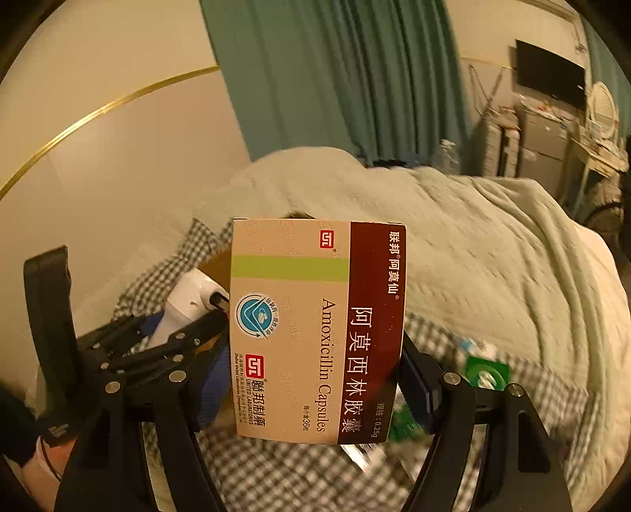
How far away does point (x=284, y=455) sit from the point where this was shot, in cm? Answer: 24.7 cm
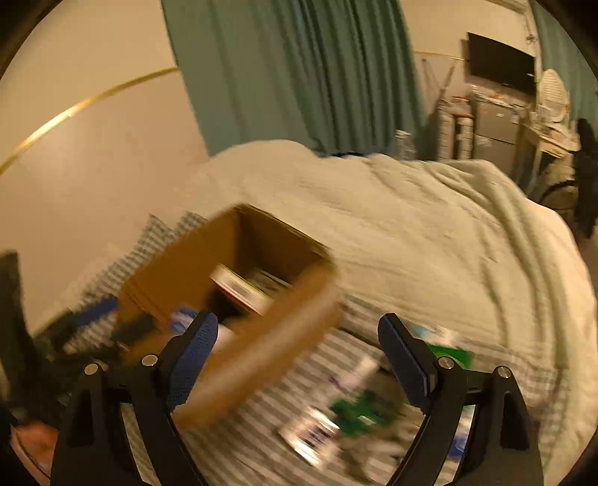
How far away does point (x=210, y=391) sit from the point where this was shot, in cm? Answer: 18.7 cm
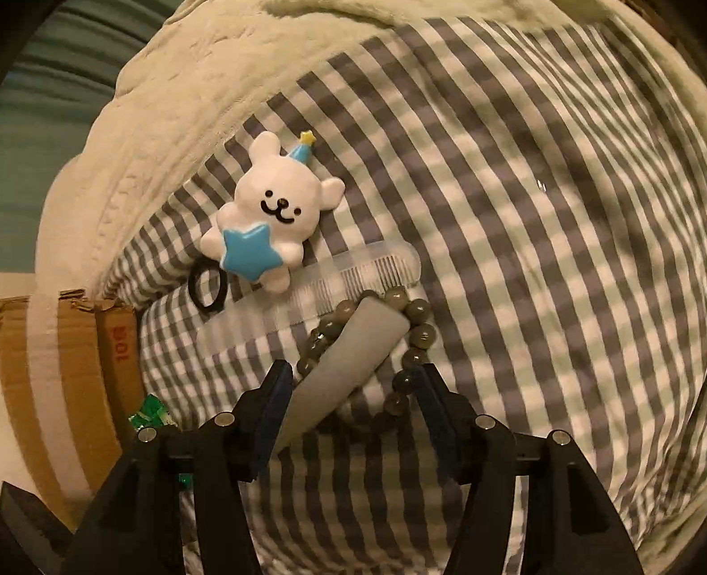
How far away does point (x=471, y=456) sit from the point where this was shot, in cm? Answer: 6.3 cm
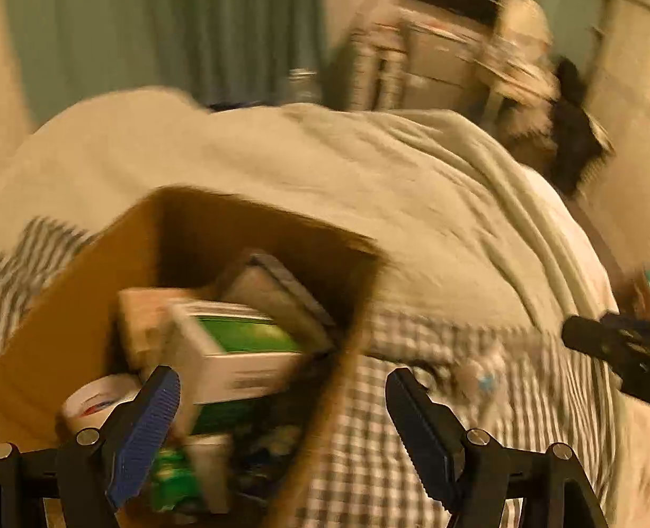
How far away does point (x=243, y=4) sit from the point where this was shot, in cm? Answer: 141.4 cm
